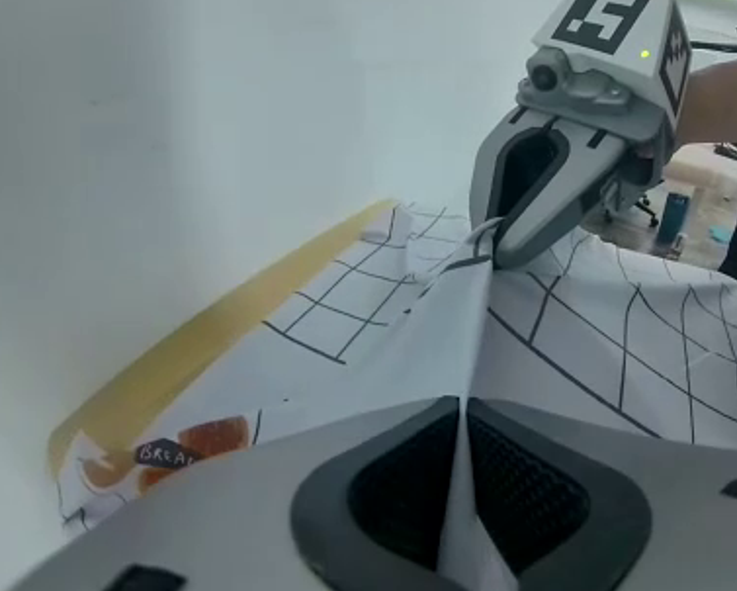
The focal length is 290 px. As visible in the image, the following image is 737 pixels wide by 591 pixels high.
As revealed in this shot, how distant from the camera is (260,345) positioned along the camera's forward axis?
0.307m

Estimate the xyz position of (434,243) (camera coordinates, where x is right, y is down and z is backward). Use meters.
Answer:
(0.091, -0.072, -0.398)

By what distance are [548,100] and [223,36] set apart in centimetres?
33.6

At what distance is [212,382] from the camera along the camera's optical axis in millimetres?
275

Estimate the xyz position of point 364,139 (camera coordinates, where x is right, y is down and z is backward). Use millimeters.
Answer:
(-16, -254, -453)

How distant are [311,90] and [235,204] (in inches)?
7.12

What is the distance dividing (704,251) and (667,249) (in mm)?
331

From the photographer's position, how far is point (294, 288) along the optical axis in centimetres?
37.4

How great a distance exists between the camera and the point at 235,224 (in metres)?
0.359

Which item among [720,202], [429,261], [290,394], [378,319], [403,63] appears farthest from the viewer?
[720,202]

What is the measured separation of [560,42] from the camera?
10.8 cm

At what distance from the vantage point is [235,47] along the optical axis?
0.262 metres

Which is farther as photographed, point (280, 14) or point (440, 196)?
point (440, 196)

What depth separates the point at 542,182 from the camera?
132mm

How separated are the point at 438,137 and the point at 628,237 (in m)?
1.625

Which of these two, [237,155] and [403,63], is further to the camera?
[403,63]

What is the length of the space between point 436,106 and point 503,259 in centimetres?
56.6

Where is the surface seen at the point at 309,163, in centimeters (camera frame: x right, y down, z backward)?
(-8.9, -18.2, -40.1)

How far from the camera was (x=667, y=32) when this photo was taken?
6.1 cm

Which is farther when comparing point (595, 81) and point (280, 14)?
point (280, 14)

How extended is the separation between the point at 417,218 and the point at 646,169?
355 mm

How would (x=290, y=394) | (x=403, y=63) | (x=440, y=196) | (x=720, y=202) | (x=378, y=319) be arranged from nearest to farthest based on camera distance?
(x=290, y=394) → (x=378, y=319) → (x=403, y=63) → (x=440, y=196) → (x=720, y=202)

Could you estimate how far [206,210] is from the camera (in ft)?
1.071
